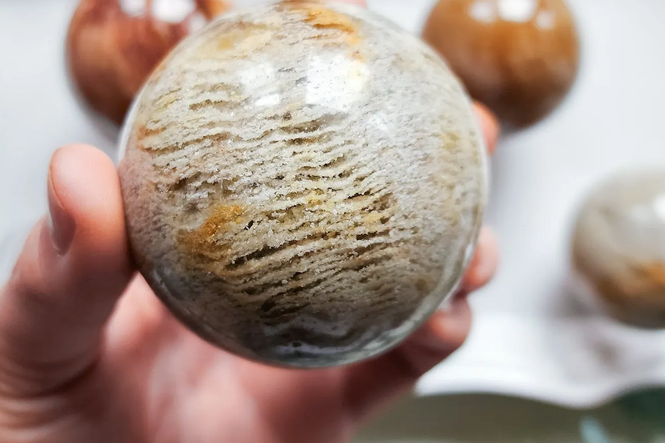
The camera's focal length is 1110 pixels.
* **dist the gray stone sphere at (x=656, y=248) to the quartz sphere at (x=303, y=182):** 17.6 centimeters.
* **distance between the brown stone sphere at (x=136, y=26) and the surface at (x=74, y=178):** 12.3 centimeters.
* **further back: the gray stone sphere at (x=656, y=248) or the quartz sphere at (x=303, y=182):** The gray stone sphere.
* **camera depth of the brown stone sphere at (x=136, y=26):** 35.4 centimeters.
* **depth reading for the surface at (x=4, y=77):** 41.1 centimeters.
